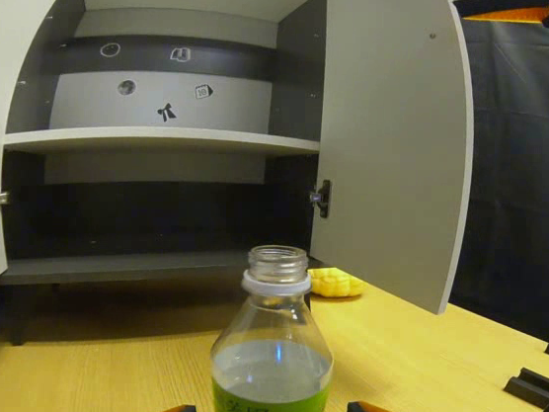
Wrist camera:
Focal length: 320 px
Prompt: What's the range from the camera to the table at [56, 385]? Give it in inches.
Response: 9.7 in

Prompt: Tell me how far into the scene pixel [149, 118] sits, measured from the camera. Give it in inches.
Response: 24.7 in

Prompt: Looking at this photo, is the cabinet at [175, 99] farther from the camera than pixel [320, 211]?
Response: yes

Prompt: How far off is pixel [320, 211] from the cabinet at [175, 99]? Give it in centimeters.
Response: 44.0 cm

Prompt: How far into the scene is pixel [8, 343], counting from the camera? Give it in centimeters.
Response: 29.5 cm

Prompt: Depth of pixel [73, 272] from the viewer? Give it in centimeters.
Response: 34.3 cm

